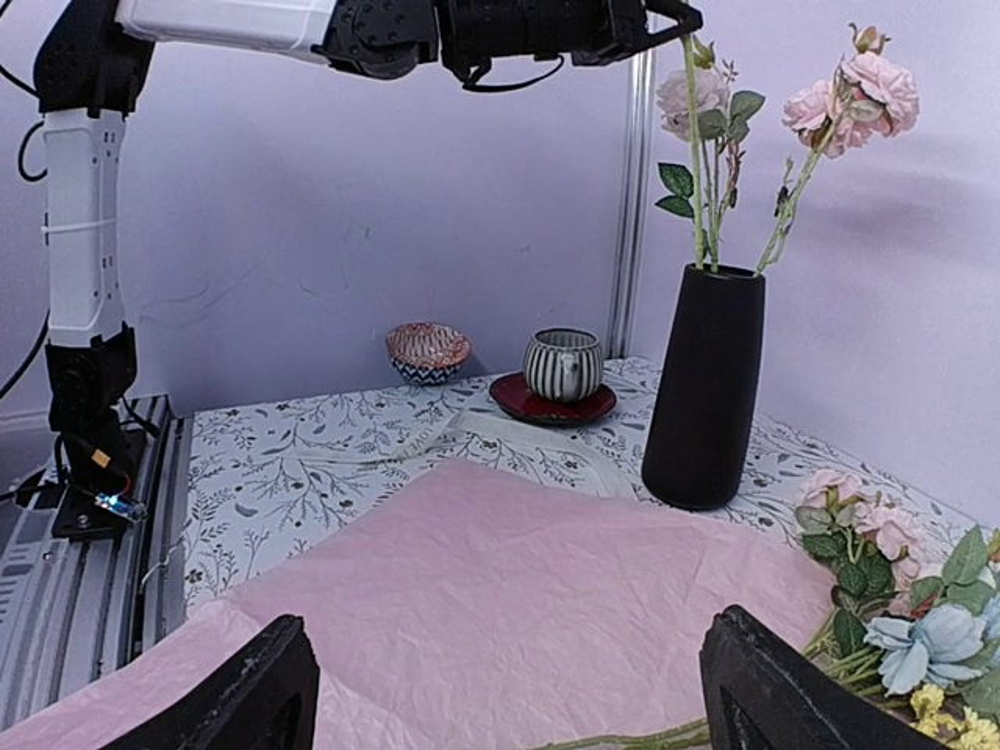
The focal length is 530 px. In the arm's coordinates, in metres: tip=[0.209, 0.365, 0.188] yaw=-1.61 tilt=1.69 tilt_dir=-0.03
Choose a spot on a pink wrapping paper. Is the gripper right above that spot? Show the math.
Pink wrapping paper: pixel (494, 610)
Going straight down, the gripper lands: below the picture
Offset right in the picture ≈ -0.001 m
Offset up in the picture ≈ 0.193 m
Picture right, in the arm's axes = (cos(yaw), sin(yaw)) = (cos(-1.61), sin(-1.61)) = (-0.039, -0.999)
Picture up, in the arm's axes = (-sin(yaw), cos(yaw)) = (0.999, -0.039)
Move = offset right × picture right + offset up × picture up = -0.001 × (-0.039, -0.999) + 0.193 × (0.999, -0.039) = (0.193, -0.007) m
New position = tip + move = (0.209, 0.365) + (0.193, -0.007) = (0.402, 0.358) m
Length of the move = √(0.193² + (-0.007)²) = 0.193 m
Lined up (within 0.02 m)? 0.193 ≥ 0.02, so no
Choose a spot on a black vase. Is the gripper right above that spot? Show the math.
Black vase: pixel (703, 414)
Going straight down, the gripper lands: below the picture
Offset right in the picture ≈ 0.171 m
Offset up in the picture ≈ 0.320 m
Picture right, in the arm's axes = (cos(yaw), sin(yaw)) = (cos(-1.61), sin(-1.61)) = (-0.039, -0.999)
Picture up, in the arm's axes = (-sin(yaw), cos(yaw)) = (0.999, -0.039)
Move = offset right × picture right + offset up × picture up = 0.171 × (-0.039, -0.999) + 0.320 × (0.999, -0.039) = (0.313, -0.183) m
New position = tip + move = (0.209, 0.365) + (0.313, -0.183) = (0.522, 0.182) m
Length of the move = √(0.313² + (-0.183)²) = 0.363 m
Lined up (within 0.02 m)? 0.363 ≥ 0.02, so no
